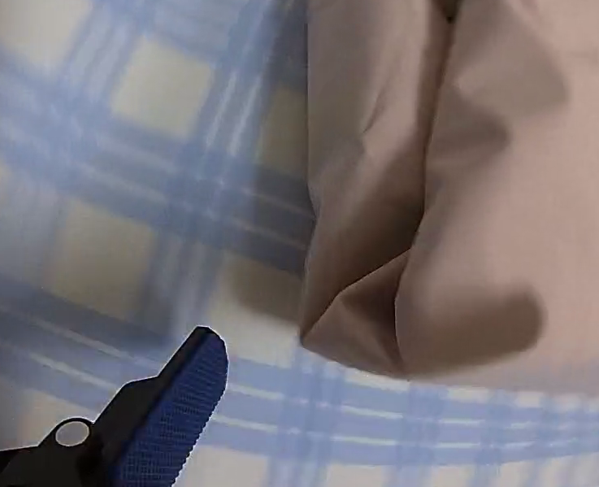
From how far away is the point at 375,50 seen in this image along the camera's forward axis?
0.447ft

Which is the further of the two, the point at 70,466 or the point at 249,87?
the point at 249,87

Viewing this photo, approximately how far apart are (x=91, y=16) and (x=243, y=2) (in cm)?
5.3

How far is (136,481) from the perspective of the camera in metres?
0.076

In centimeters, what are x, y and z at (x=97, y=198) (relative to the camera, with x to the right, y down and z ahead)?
(-5.6, -1.1, 12.8)

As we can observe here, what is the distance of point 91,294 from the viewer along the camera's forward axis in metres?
0.127

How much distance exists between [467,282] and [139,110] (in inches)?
3.96

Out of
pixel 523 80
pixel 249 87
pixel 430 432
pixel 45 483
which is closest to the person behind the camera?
pixel 45 483

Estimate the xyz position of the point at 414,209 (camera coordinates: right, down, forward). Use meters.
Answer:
(0.032, -0.009, 0.134)

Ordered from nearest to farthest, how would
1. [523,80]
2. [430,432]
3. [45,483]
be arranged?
[45,483]
[523,80]
[430,432]

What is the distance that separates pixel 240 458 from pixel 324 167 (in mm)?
94

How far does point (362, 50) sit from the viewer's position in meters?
0.139

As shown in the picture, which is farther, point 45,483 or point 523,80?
point 523,80

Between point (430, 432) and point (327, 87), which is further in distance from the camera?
point (430, 432)

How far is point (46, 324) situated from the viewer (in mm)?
120

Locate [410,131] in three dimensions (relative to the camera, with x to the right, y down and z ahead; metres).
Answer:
(0.031, -0.031, 0.134)

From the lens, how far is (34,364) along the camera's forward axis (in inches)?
4.59

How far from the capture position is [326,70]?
0.149 meters

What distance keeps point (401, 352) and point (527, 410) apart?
16.1 centimetres

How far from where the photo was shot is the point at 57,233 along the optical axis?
0.402 ft

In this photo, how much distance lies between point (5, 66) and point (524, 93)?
14.4 centimetres

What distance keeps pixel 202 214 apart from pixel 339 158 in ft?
0.142

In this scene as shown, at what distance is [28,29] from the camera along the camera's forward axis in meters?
0.117
